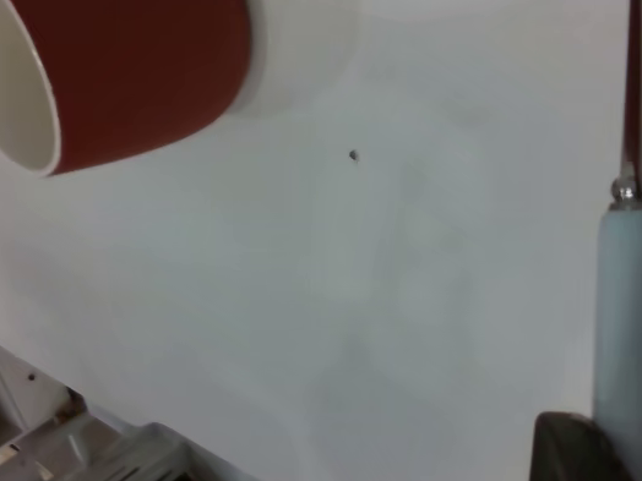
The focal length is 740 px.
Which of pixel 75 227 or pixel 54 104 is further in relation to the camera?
pixel 75 227

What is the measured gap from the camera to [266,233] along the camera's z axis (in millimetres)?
349

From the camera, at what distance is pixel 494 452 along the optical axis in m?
0.310

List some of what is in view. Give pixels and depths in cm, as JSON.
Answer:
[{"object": "blue spoon", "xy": [632, 321], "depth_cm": 11.5}]

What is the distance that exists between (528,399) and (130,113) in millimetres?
180

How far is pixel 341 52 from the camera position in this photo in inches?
10.58

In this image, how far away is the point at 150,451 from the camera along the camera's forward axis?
4.376ft

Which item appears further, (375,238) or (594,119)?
(375,238)

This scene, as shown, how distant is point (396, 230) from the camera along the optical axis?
290mm

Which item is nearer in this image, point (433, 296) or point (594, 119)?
point (594, 119)

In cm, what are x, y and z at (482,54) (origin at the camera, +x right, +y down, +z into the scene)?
(4.9, -5.7, 23.1)

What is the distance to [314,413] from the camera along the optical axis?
39.3 centimetres

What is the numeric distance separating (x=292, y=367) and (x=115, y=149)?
165 millimetres

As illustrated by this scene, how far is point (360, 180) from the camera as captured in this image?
0.955 ft

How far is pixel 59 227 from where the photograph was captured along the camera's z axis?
50.9 cm

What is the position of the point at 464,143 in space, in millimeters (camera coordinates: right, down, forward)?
(48, -32, 250)

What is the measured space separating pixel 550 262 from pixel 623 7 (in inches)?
3.33

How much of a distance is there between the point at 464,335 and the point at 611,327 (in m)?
0.176
